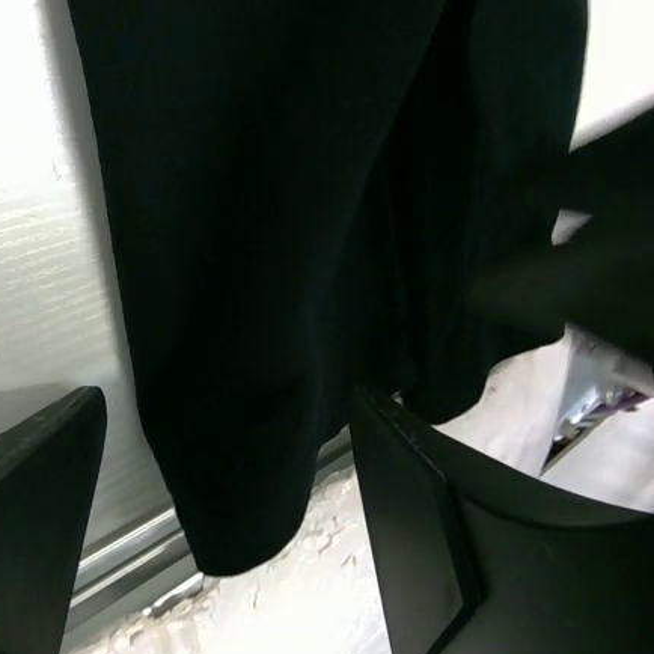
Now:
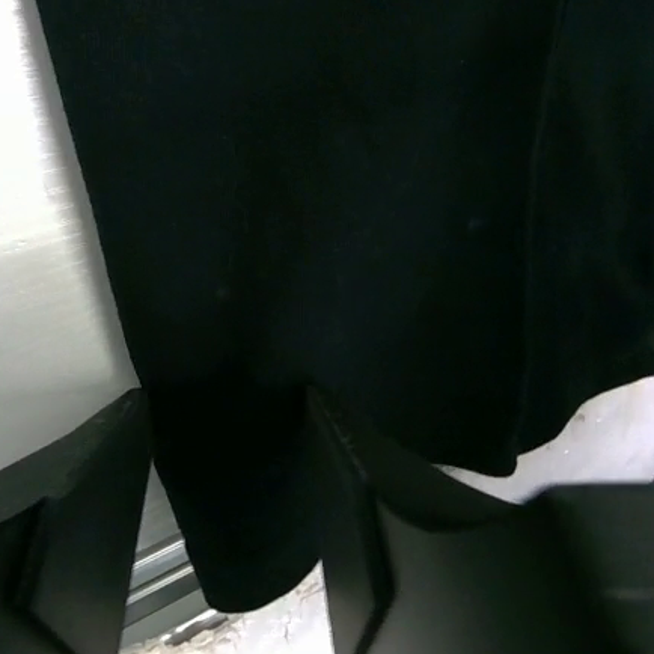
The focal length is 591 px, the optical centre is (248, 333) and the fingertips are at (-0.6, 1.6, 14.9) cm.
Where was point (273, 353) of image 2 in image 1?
[253, 323]
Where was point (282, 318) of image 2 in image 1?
[261, 291]
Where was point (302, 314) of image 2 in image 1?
[276, 287]
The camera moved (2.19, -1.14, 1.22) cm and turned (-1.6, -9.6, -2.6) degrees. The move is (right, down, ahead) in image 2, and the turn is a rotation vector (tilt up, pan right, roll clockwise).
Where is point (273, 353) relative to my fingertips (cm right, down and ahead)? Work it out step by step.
In image 1: (253, 323)
Lens distortion: small
Without the rotation = (253, 323) rotated by (1.6, 9.6, 2.6) degrees = (354, 309)
Shift in x = 354 - 273 = 81 px
Pixels from centre = 354 - 248 = 106 px
Depth = (focal length * move right - pixels from centre * move ahead) / shift = (591 * 2.19 - 106 * 1.22) / 81 = (1294.29 - 129.32) / 81 = 1164.97 / 81 = 14.4 cm
Right of the camera = (x - centre x) * depth / focal length = (273 - 248) * 14.4 / 591 = 0.6 cm
Down from the camera = (y - centre y) * depth / focal length = (353 - 333) * 14.4 / 591 = 0.5 cm
Offset = (right, down, depth) - fingertips = (0.6, 0.5, 14.4) - (-0.6, 1.6, 14.9) = (1.2, -1.1, -0.5) cm
Would the fingertips close on that exact spot? maybe
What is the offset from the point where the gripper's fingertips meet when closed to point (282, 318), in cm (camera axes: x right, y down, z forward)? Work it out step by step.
In image 1: (261, 291)
Lens distortion: small
Without the rotation = (261, 291) rotated by (1.6, 9.6, 2.6) degrees = (364, 276)
Shift in x = 364 - 282 = 82 px
Pixels from centre = 364 - 248 = 116 px
Depth = (focal length * move right - pixels from centre * move ahead) / shift = (591 * 2.19 - 116 * 1.22) / 82 = (1294.29 - 141.52) / 82 = 1152.77 / 82 = 14.1 cm
Right of the camera = (x - centre x) * depth / focal length = (282 - 248) * 14.1 / 591 = 0.8 cm
Down from the camera = (y - centre y) * depth / focal length = (318 - 333) * 14.1 / 591 = -0.4 cm
Offset = (right, down, depth) - fingertips = (0.8, -0.4, 14.1) - (-0.6, 1.6, 14.9) = (1.4, -2.0, -0.8) cm
Would the fingertips close on that exact spot? no
